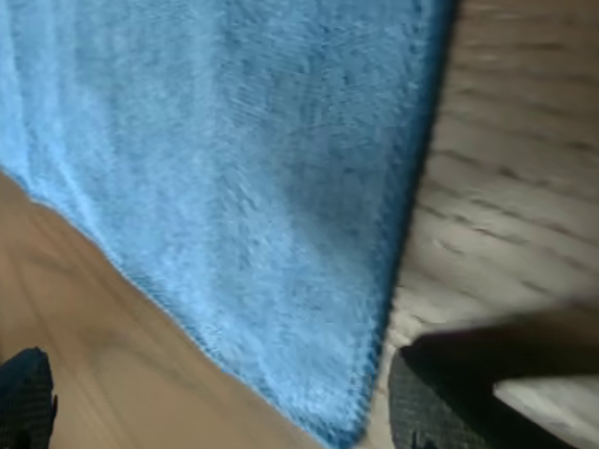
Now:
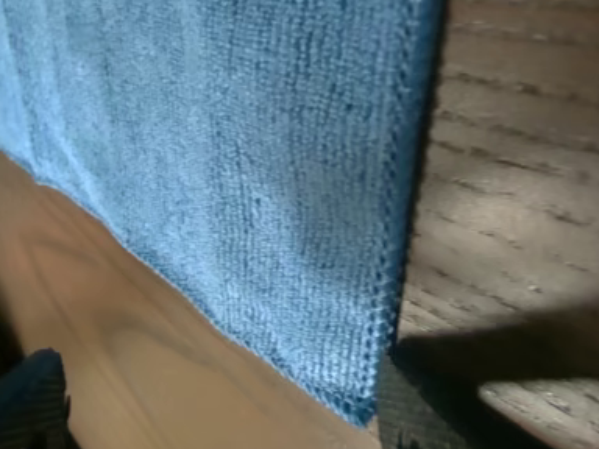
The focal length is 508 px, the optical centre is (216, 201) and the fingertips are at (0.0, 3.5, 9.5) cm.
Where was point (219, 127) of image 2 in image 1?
[223, 172]
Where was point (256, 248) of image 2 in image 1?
[251, 285]
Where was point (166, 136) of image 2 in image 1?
[169, 172]
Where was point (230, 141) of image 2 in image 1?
[233, 186]
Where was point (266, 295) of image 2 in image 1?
[258, 329]
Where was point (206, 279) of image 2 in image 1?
[200, 308]
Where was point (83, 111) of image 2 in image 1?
[86, 138]
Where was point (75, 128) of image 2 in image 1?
[76, 153]
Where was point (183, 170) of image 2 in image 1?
[184, 205]
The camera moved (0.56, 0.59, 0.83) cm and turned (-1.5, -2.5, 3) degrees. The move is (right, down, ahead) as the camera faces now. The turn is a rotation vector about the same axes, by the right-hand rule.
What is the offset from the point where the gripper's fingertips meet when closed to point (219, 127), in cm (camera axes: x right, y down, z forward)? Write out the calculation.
Match in image 1: (223, 172)
Lens distortion: small
Corrected for the turn = (223, 172) rotated by (1.5, 2.5, -3) degrees = (243, 158)
Parallax in y = 158 − 127 = 31 px
Pixels from centre = 158 − 201 = -43 px
Depth = (focal length × move down − pixels from centre × move ahead) ÷ parallax = (508 × 0.59 − (-43) × 0.83) ÷ 31 = (299.72 − (-35.69)) ÷ 31 = 335.41 ÷ 31 = 10.8 cm
Right of the camera = (x − centre x) × depth ÷ focal length = (219 − 216) × 10.8 ÷ 508 = 0.1 cm
Down from the camera = (y − centre y) × depth ÷ focal length = (127 − 201) × 10.8 ÷ 508 = -1.6 cm
From the fingertips = (right, down, depth) − fingertips = (0.1, -1.6, 10.8) − (0.0, 3.5, 9.5) = (0.1, -5.1, 1.3) cm
Between the fingers? no
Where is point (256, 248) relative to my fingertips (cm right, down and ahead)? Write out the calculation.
Match in image 1: (251, 285)
Lens distortion: small
Corrected for the turn = (251, 285) rotated by (1.5, 2.5, -3) degrees = (277, 269)
Parallax in x = 277 − 256 = 21 px
Pixels from centre = 277 − 216 = 61 px
Depth = (focal length × move right − pixels from centre × move ahead) ÷ parallax = (508 × 0.56 − 61 × 0.83) ÷ 21 = (284.48 − 50.63) ÷ 21 = 233.85 ÷ 21 = 11.1 cm
Right of the camera = (x − centre x) × depth ÷ focal length = (256 − 216) × 11.1 ÷ 508 = 0.9 cm
Down from the camera = (y − centre y) × depth ÷ focal length = (248 − 201) × 11.1 ÷ 508 = 1.0 cm
From the fingertips = (right, down, depth) − fingertips = (0.9, 1.0, 11.1) − (0.0, 3.5, 9.5) = (0.9, -2.5, 1.6) cm
Between the fingers? no
